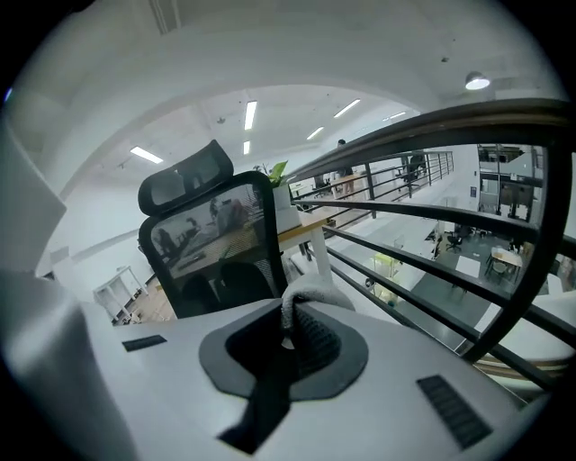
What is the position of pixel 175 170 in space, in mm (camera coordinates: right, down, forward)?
(-396, -220, 373)

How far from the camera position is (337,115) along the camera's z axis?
3.547 meters

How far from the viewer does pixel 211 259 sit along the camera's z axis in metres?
0.396

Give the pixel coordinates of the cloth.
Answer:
(310,291)

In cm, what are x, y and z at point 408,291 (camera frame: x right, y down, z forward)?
(48.3, 23.5, 42.2)

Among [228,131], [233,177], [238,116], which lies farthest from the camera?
[228,131]

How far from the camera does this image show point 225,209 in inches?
15.65

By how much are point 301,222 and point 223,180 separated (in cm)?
33.7

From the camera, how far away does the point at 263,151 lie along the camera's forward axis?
470.8 cm

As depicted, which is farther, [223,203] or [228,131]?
[228,131]

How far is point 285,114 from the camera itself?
312.3 centimetres

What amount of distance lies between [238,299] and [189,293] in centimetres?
18.2

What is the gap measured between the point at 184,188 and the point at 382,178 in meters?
3.041

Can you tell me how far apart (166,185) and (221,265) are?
0.340 metres

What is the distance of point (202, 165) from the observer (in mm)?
369

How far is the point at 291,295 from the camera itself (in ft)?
0.328

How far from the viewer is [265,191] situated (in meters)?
0.401

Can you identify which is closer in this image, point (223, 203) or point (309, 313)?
point (309, 313)
